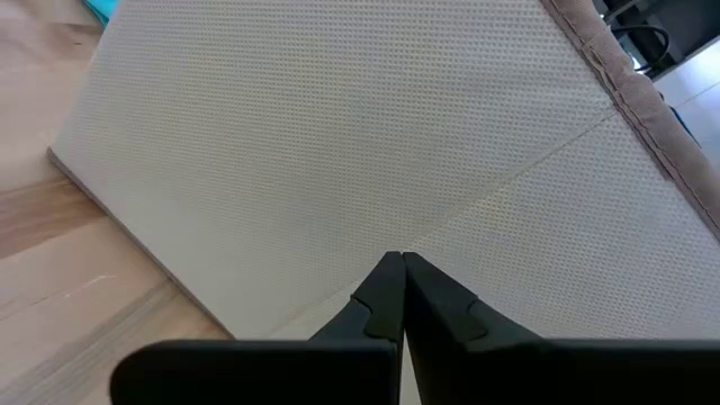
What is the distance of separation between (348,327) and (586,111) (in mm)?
148

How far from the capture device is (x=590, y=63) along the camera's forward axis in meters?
0.149

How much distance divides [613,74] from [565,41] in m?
0.024

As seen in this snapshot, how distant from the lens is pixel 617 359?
34mm

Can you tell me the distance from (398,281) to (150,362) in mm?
55

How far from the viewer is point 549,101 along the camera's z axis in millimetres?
156

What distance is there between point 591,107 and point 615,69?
0.055ft

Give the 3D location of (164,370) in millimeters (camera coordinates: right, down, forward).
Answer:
(-19, 16, 35)

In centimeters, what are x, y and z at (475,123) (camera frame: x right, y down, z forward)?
(5.1, -3.8, 16.5)

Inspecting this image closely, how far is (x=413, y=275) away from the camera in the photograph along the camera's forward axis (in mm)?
85

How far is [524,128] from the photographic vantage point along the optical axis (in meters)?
0.161

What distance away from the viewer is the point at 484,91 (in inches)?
6.30

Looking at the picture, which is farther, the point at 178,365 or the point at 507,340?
the point at 507,340

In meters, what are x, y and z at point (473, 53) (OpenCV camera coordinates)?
(0.047, -0.065, 0.155)

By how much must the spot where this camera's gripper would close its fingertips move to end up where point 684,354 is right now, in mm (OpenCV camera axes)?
(20, -5, -75)

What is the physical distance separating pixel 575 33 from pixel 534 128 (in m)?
0.040

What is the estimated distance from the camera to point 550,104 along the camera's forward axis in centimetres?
15.6

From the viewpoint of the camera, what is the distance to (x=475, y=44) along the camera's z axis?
0.505 feet

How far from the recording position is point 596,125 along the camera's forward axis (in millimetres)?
156

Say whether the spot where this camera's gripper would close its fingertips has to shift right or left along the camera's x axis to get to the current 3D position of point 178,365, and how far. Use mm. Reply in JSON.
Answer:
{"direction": "left", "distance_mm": 28}

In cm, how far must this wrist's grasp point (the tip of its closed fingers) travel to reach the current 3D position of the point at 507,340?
5.4

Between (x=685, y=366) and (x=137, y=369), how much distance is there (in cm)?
5.2

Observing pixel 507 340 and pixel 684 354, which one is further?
pixel 507 340
